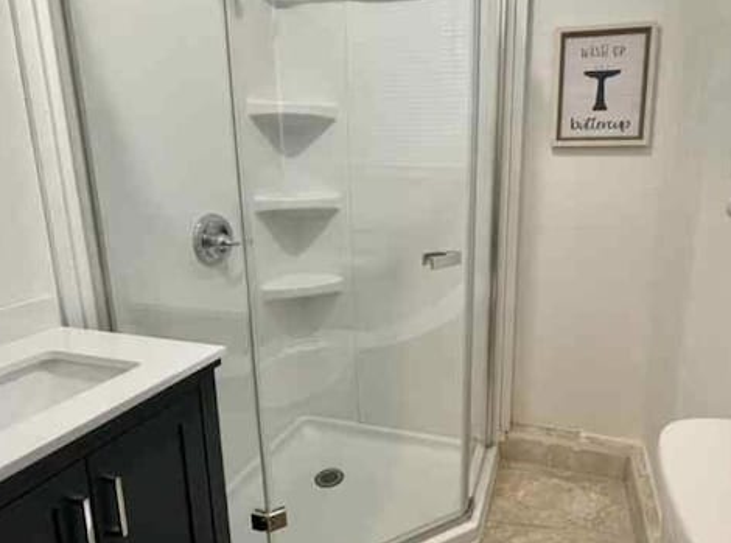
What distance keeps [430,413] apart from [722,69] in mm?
1496

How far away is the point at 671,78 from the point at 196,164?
63.1 inches

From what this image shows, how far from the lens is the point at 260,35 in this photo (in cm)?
184

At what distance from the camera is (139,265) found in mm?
1474

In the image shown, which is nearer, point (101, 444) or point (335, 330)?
point (101, 444)

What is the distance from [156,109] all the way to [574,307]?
1.60 m

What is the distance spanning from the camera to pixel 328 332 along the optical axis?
215cm

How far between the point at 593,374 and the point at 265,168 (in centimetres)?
153

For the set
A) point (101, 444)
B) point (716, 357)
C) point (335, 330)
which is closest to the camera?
point (101, 444)

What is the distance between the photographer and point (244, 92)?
70.2 inches

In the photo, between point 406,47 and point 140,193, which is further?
point 406,47

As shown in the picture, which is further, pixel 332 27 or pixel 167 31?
pixel 332 27

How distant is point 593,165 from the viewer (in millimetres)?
1829

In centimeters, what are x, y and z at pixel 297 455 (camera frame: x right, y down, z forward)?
(-26, 72, 201)

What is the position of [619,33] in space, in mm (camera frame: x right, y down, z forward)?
(880, -821, 1707)

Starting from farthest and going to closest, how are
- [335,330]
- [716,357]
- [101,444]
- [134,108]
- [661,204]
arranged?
[335,330] > [661,204] > [134,108] > [716,357] > [101,444]

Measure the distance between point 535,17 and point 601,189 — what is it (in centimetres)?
66

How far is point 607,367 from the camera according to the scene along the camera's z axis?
1.98 metres

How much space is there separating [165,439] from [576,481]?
1.66m

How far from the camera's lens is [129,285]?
4.72ft

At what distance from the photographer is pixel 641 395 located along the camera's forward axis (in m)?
1.95

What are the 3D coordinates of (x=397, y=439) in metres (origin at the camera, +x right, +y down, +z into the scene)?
(0.14, 0.70, 2.09)

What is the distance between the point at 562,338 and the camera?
2.01 metres
